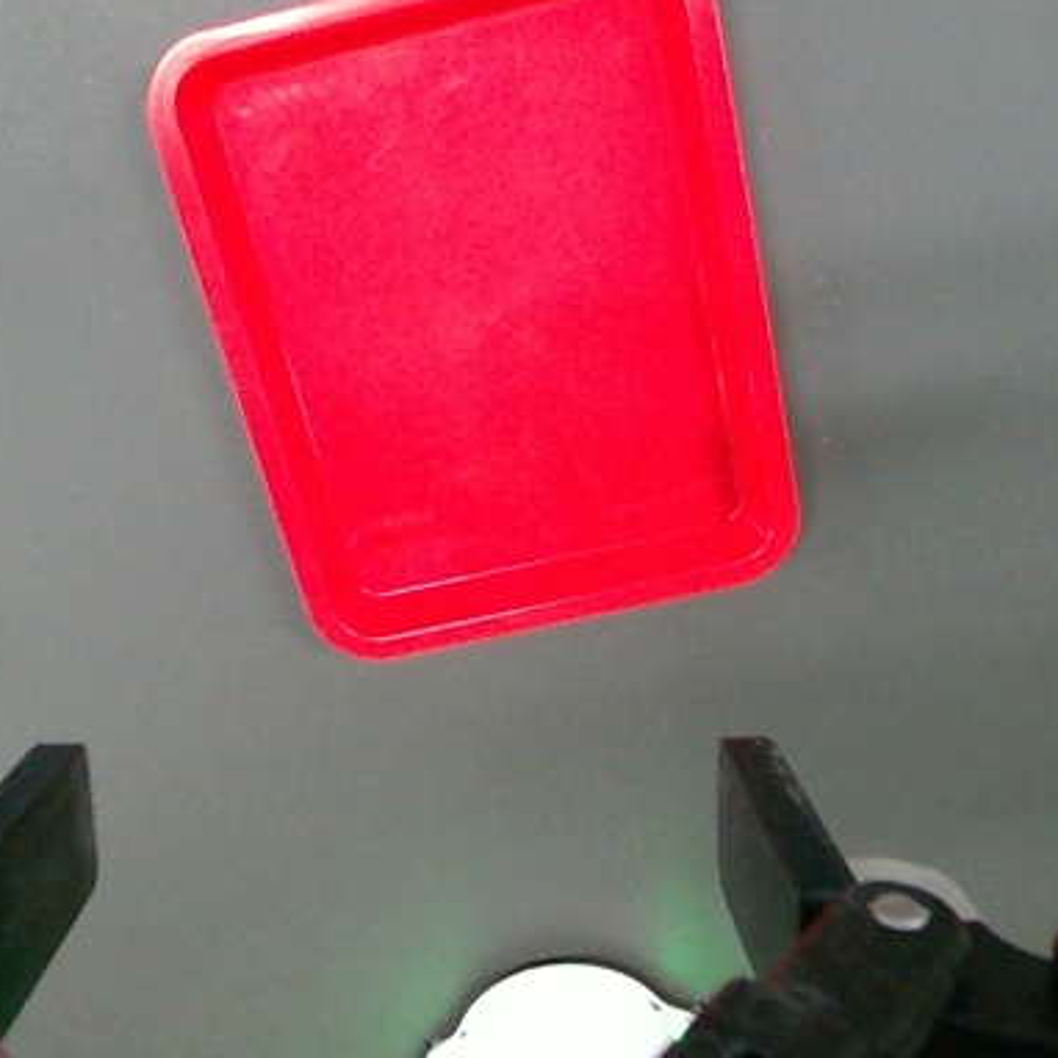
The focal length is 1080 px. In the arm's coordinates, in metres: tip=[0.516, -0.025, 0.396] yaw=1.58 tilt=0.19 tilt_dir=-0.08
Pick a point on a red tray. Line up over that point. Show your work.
Red tray: at (486, 283)
Where the gripper would land: (467, 308)
Offset right in the picture ≈ 0.009 m
Offset up in the picture ≈ 0.013 m
Picture right, in the arm's axes = (cos(yaw), sin(yaw)) = (cos(1.58), sin(1.58)) = (-0.009, 1.000)
Picture up, in the arm's axes = (-sin(yaw), cos(yaw)) = (-1.000, -0.009)
Move = offset right · picture right + offset up · picture up = 0.009 · (-0.009, 1.000) + 0.013 · (-1.000, -0.009) = (-0.013, 0.009) m
New position = tip + move = (0.516, -0.025) + (-0.013, 0.009) = (0.503, -0.016) m
Length of the move = √((-0.013)² + 0.009²) = 0.016 m
Lined up before the move (within 0.02 m)? 0.016 < 0.02, so yes
